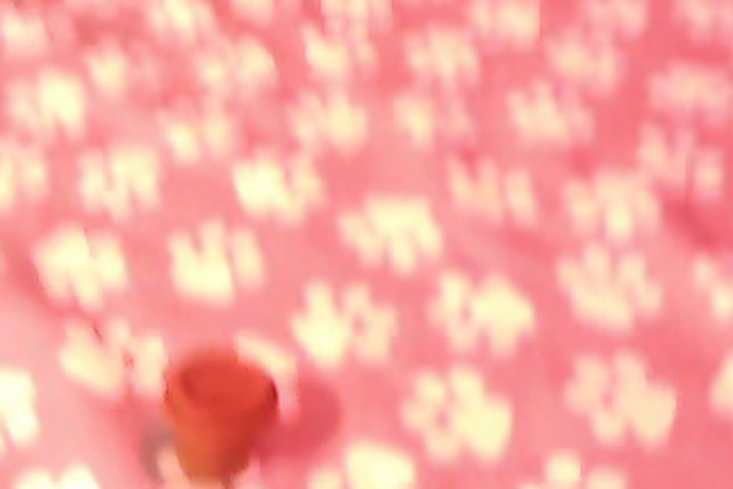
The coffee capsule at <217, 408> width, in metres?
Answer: 0.030 m
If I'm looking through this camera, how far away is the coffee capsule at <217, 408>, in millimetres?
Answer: 259 mm
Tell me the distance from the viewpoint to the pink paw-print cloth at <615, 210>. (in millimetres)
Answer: 354 mm
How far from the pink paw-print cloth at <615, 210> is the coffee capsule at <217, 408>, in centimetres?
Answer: 17.4 cm
